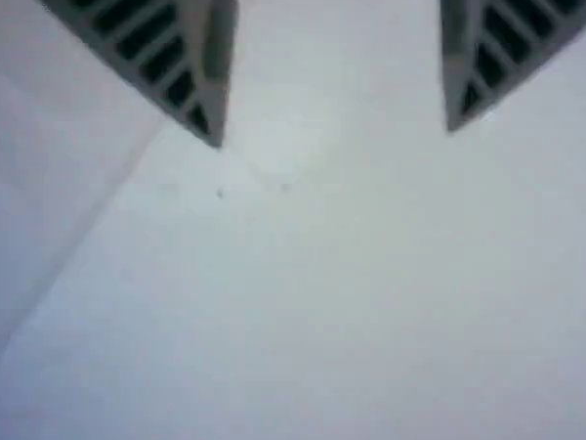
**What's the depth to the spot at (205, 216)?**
About 20.2 centimetres

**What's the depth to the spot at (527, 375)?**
About 22.3 centimetres

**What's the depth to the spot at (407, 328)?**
About 21.6 centimetres

